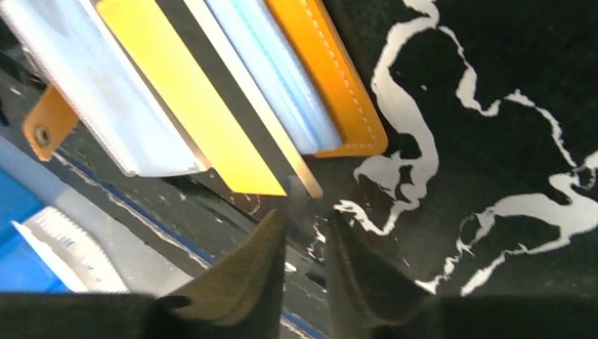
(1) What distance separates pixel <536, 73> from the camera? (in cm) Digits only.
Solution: 8.9
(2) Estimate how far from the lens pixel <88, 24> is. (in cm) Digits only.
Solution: 15.9
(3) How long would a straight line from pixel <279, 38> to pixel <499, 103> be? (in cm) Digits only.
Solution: 5.6
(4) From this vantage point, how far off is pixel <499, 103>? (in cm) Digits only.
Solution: 9.9
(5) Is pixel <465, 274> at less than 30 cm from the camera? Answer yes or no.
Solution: yes
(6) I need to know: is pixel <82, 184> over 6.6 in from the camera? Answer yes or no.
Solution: yes
